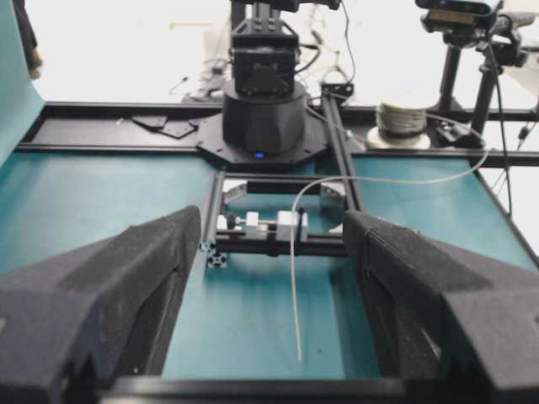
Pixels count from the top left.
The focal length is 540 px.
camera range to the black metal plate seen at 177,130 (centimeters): 90
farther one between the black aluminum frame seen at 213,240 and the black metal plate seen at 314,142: black metal plate
